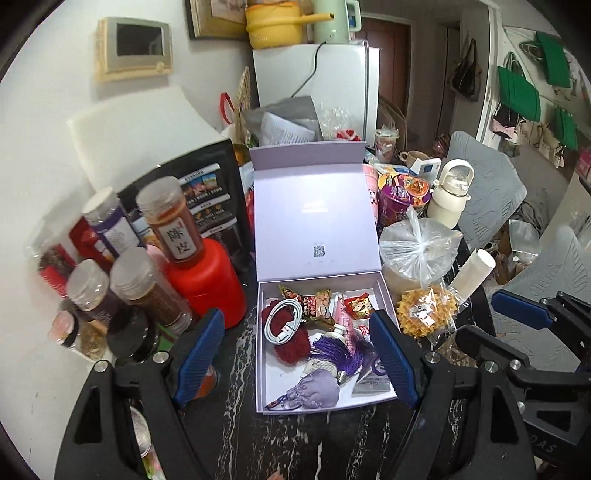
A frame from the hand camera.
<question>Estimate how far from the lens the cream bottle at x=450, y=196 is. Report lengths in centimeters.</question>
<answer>44.3 cm</answer>
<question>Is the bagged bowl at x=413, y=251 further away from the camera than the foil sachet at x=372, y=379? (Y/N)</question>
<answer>Y</answer>
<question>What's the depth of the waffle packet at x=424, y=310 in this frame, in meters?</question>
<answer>0.335 m</answer>
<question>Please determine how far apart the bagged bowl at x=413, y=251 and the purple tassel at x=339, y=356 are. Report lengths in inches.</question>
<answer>8.6 in</answer>
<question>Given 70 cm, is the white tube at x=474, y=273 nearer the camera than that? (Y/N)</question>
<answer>Y</answer>
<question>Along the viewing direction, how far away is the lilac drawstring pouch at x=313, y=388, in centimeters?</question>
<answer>28.1 cm</answer>
